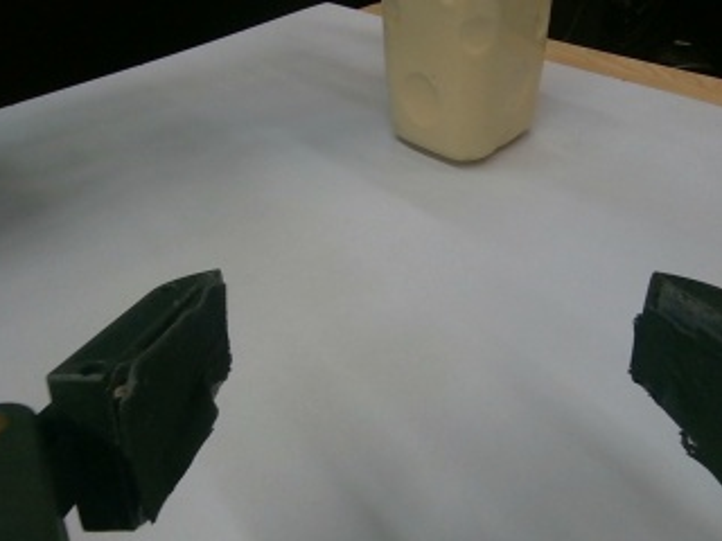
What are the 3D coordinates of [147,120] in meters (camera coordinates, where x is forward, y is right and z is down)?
(0.419, -0.179, -0.126)

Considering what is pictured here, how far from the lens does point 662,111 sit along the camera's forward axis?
343mm

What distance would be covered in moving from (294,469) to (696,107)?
36.7cm

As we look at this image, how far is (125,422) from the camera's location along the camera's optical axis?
0.212ft

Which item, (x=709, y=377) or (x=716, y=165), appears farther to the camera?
(x=716, y=165)

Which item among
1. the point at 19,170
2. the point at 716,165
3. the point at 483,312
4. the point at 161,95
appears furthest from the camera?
the point at 161,95

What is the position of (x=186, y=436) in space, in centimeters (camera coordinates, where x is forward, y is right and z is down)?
(7.9, -2.8, 2.6)

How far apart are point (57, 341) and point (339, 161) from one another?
198 mm

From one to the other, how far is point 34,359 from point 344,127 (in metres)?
0.249

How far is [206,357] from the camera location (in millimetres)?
85

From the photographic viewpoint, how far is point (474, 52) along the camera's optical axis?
0.871 ft

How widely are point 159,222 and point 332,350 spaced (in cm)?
15.7

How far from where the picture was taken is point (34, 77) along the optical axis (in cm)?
55.7

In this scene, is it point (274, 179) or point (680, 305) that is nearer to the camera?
point (680, 305)

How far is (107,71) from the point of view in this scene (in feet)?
1.926

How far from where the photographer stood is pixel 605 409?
187 mm

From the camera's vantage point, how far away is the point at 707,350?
7.0 cm

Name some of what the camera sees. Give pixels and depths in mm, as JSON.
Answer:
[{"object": "cup", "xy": [468, 73], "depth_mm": 273}]
